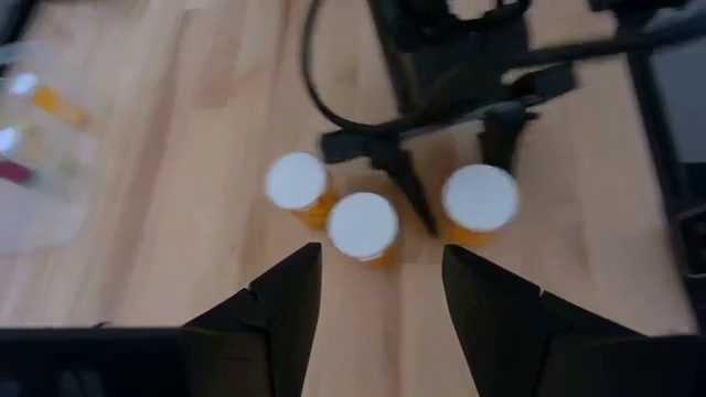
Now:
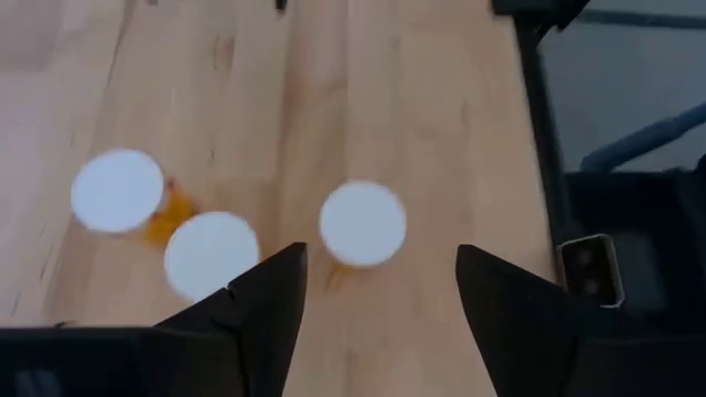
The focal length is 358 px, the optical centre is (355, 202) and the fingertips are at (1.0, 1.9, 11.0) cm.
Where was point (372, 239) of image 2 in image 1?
[489, 209]
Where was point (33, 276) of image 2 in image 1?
[227, 253]
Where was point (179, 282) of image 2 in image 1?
[341, 245]
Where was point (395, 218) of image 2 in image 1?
[509, 191]
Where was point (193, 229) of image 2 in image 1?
[348, 206]
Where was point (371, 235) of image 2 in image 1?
[489, 204]
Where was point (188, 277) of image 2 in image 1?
[347, 241]
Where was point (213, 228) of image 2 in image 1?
[362, 205]
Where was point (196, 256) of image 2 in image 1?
[352, 225]
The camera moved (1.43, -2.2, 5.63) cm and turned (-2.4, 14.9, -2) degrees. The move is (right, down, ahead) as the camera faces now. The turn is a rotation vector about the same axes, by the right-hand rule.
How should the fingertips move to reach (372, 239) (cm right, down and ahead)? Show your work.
In image 1: (489, 209)
Lens distortion: small
With the camera's turn undone = (489, 209) rotated by (2.4, -14.9, 2) degrees = (390, 197)
Shift in y = 197 - 239 = -42 px
Pixels from centre = 197 - 202 = -5 px
Depth = (focal length × move down - pixels from centre × move ahead) / shift = (358 × (-2.2) - (-5) × 5.63) / (-42) = (-787.6 - (-28.15)) / (-42) = -759.45 / (-42) = 18.1 cm
Right of the camera = (x - centre x) × depth / focal length = (372 - 355) × 18.1 / 358 = 0.9 cm
Down from the camera = (y - centre y) × depth / focal length = (239 - 202) × 18.1 / 358 = 1.9 cm
From the fingertips = (right, down, depth) - fingertips = (0.9, 1.9, 18.1) - (1.0, 1.9, 11.0) = (-0.1, 0.0, 7.1) cm
Between the fingers? no
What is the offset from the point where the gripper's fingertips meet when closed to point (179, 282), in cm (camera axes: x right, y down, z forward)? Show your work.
In image 1: (341, 245)
Lens distortion: small
With the camera's turn undone = (341, 245) rotated by (2.4, -14.9, 2) degrees = (244, 229)
Shift in x = 244 - 179 = 65 px
Pixels from centre = 244 - 355 = -111 px
Depth = (focal length × move right - pixels from centre × move ahead) / shift = (358 × 1.43 - (-111) × 5.63) / 65 = (511.94 - (-624.93)) / 65 = 1136.87 / 65 = 17.5 cm
Right of the camera = (x - centre x) × depth / focal length = (179 - 355) × 17.5 / 358 = -8.6 cm
Down from the camera = (y - centre y) × depth / focal length = (282 - 202) × 17.5 / 358 = 3.9 cm
From the fingertips = (right, down, depth) - fingertips = (-8.6, 3.9, 17.5) - (1.0, 1.9, 11.0) = (-9.6, 2.0, 6.5) cm
Between the fingers? no
